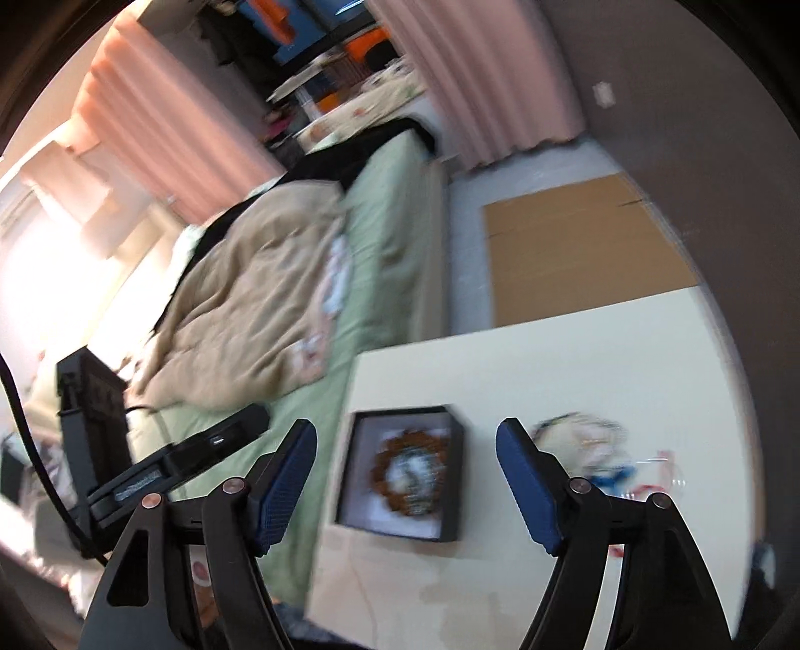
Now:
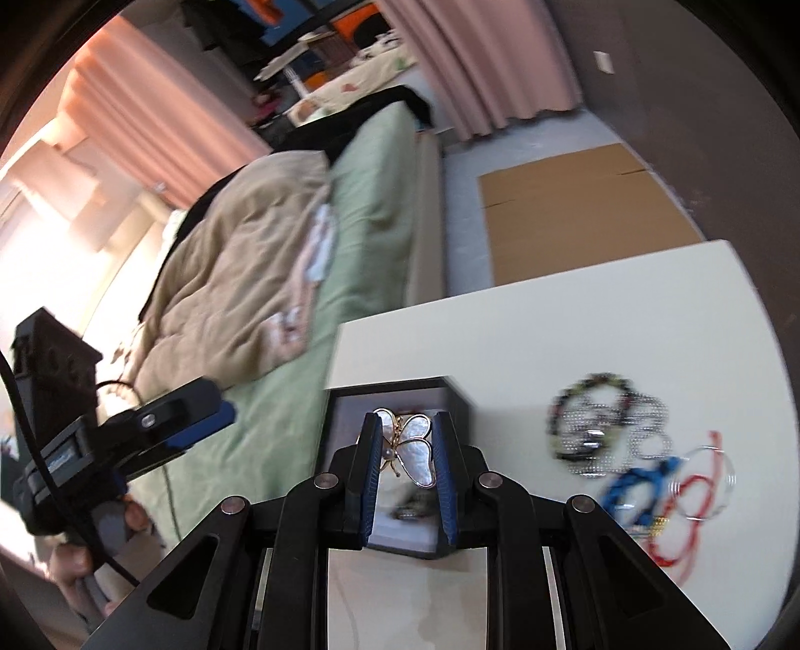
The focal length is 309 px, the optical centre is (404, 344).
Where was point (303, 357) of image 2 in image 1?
[322, 381]
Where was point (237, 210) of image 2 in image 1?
[256, 236]
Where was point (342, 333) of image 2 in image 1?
[359, 363]
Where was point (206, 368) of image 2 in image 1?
[230, 387]
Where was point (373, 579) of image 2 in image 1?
[385, 570]
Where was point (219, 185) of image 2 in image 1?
[237, 208]
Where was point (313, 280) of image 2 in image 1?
[331, 312]
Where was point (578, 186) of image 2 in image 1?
[577, 218]
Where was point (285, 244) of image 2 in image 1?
[303, 274]
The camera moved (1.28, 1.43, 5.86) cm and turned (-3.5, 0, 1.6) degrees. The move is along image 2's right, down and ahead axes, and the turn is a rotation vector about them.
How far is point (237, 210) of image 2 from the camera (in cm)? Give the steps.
In image 1: (256, 236)
Lens distortion: too large to triangulate
Depth ~ 55.9 cm
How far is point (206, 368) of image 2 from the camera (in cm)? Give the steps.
In image 1: (230, 387)
Lens distortion: too large to triangulate
Depth ~ 39.0 cm
